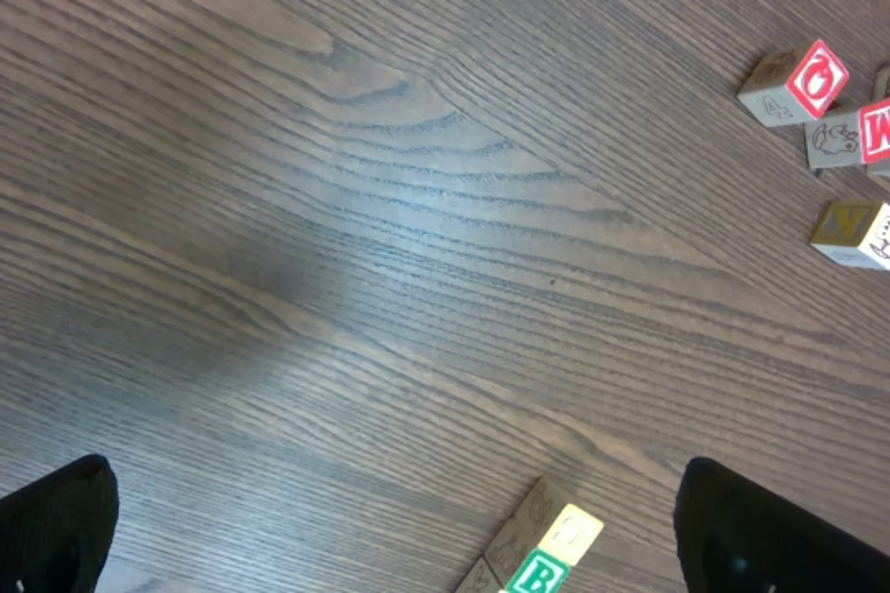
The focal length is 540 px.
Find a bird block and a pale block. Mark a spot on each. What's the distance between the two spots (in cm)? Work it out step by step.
Bird block: pixel (859, 137), depth ≈ 28.7 cm
Pale block: pixel (571, 536), depth ≈ 29.4 cm
Difference across the image ≈ 26.8 cm
Depth difference = 29.4 - 28.7 = 0.7 cm
Distance = sqrt(difference across the image^2 + depth difference^2) = sqrt(26.8^2 + 0.7^2) = 26.8 cm
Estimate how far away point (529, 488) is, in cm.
31.8
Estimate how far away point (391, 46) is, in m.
0.25
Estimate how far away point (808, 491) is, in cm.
36.9
